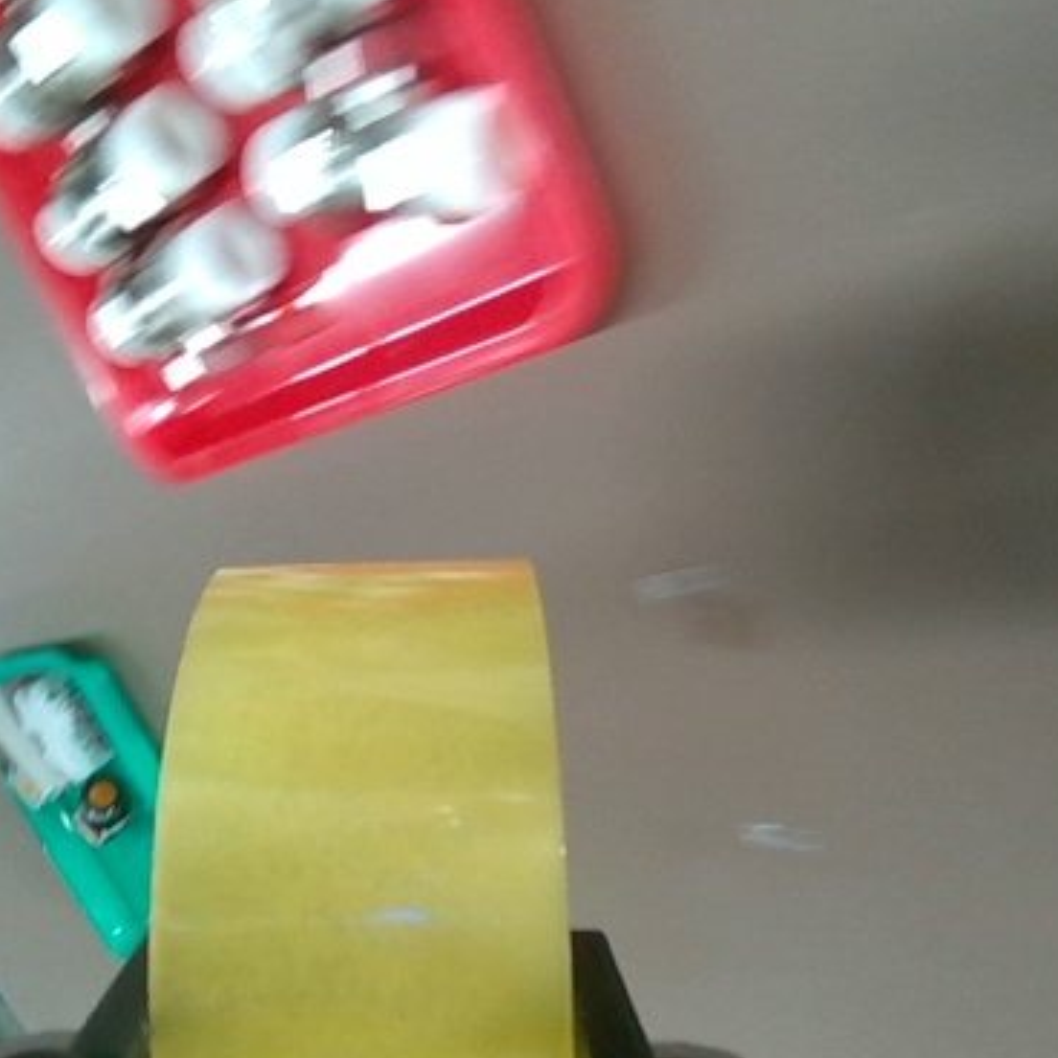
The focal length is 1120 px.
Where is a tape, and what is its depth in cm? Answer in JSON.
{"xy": [360, 1007], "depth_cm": 14.7}
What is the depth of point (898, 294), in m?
0.353
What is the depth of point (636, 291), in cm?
40.9
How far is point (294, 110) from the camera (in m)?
0.447
